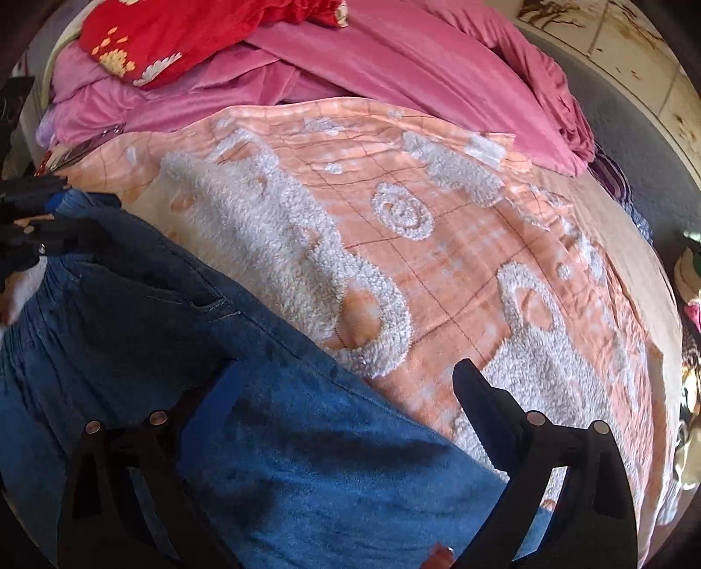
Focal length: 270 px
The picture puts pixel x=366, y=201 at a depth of 234 mm.
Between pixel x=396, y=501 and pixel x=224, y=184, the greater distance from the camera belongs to pixel x=224, y=184.
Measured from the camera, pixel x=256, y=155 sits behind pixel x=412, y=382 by 69 mm.
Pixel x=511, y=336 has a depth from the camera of 175 mm.
